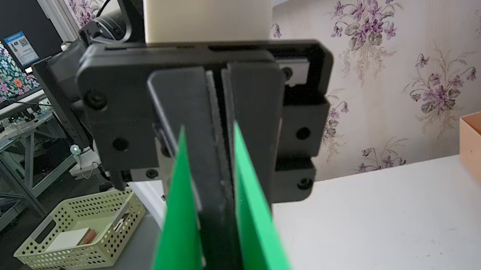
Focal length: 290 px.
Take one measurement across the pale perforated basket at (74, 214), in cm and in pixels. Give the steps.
Actual size ~ 32.7 cm
Opposite edges: (19, 247), (140, 222)
Size in the image = sqrt((140 - 19)**2 + (247 - 222)**2) = 124 px
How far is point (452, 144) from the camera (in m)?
0.643
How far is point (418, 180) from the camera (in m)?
0.582
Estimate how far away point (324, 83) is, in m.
0.121
